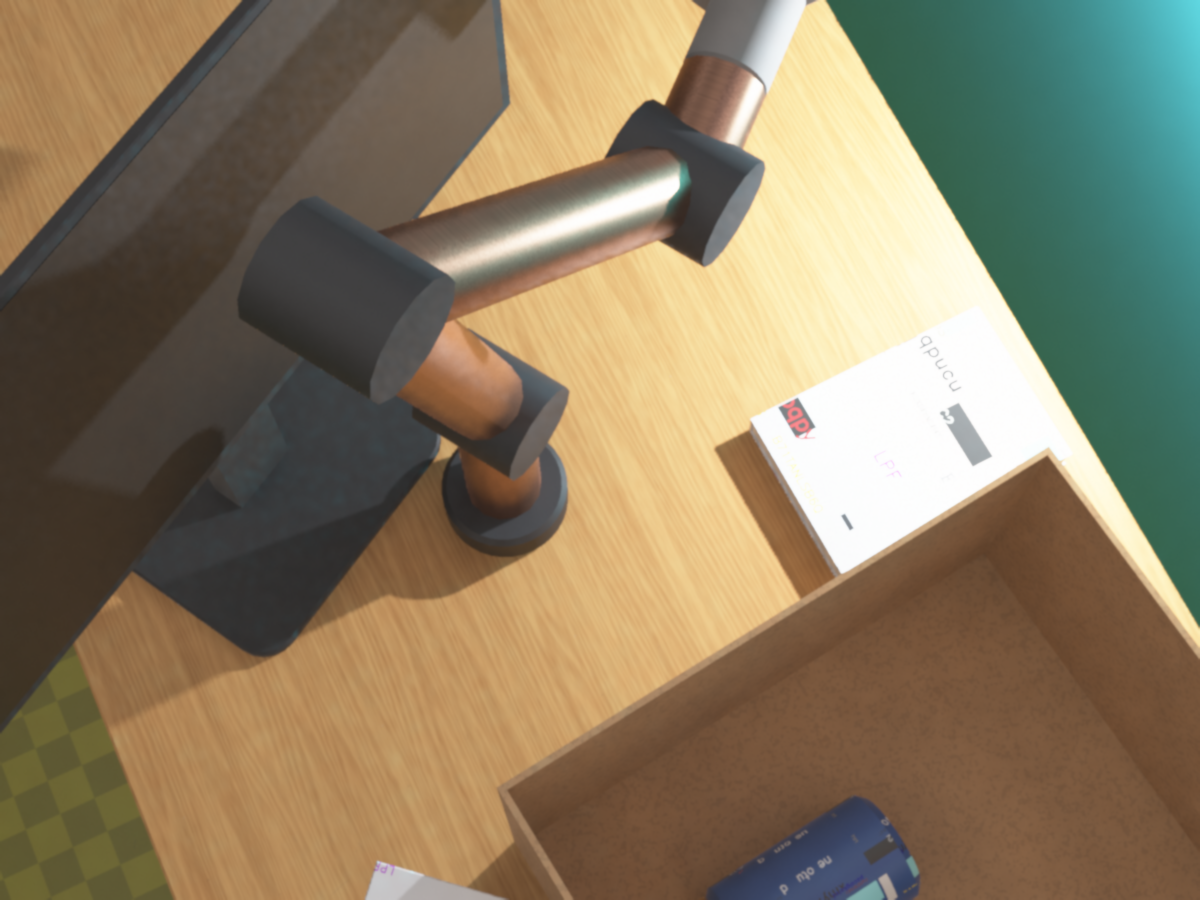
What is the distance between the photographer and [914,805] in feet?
4.426

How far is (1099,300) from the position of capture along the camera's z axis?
6.347ft

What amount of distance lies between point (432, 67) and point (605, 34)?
359 millimetres

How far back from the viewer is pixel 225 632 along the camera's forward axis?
138.6cm

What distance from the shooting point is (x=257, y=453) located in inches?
54.34

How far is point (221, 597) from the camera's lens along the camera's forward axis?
1394mm

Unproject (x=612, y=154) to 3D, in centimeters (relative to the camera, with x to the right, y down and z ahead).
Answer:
(0.7, -16.7, 109.7)

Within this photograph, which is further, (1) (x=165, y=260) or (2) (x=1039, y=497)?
(2) (x=1039, y=497)

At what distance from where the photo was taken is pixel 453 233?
939 millimetres

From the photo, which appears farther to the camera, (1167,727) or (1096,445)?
(1096,445)

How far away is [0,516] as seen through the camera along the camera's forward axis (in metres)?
1.065

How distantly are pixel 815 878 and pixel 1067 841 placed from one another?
202 millimetres

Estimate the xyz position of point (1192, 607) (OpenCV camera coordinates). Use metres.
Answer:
(0.622, 0.165, 2.041)

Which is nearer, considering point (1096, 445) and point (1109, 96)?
point (1109, 96)

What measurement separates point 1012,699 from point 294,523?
20.84 inches

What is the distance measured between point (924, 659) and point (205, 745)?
0.512m

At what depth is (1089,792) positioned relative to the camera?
1.352 m

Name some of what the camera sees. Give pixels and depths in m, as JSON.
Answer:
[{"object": "monitor", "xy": [173, 350], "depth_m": 1.136}]
